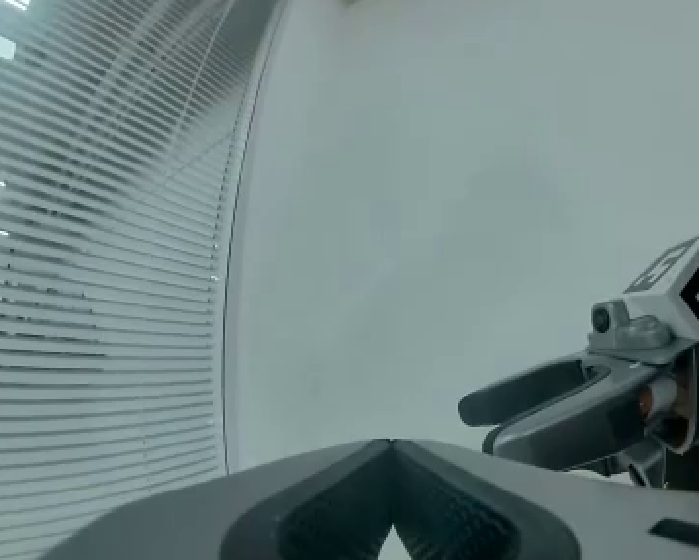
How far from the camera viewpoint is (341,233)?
73.5cm

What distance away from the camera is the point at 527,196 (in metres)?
0.54

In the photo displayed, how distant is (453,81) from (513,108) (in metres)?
0.19

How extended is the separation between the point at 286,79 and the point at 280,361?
825mm

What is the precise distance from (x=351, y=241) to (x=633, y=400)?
65.5 cm

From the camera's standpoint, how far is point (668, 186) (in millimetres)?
397

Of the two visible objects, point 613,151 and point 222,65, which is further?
point 222,65

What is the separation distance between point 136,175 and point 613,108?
3.366 ft

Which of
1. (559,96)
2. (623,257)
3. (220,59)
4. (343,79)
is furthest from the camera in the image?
(343,79)

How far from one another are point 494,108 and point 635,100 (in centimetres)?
36.0

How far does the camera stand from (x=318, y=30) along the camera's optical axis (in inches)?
39.90

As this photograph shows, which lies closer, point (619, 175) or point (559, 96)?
point (619, 175)

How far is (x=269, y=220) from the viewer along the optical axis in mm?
731

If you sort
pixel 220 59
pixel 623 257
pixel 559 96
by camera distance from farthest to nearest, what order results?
pixel 220 59, pixel 559 96, pixel 623 257

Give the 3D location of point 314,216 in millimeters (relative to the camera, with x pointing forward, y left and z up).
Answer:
(792, 96, 171)

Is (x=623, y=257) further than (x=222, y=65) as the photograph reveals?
No

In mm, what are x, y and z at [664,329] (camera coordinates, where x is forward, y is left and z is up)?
(102, -164, -25)

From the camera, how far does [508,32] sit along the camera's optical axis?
0.64m

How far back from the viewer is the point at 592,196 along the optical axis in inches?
18.59

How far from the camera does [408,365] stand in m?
0.59

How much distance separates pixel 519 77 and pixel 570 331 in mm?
642

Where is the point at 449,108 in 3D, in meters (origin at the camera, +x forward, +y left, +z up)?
(0.666, -0.241, 0.442)

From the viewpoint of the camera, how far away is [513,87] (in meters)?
0.60
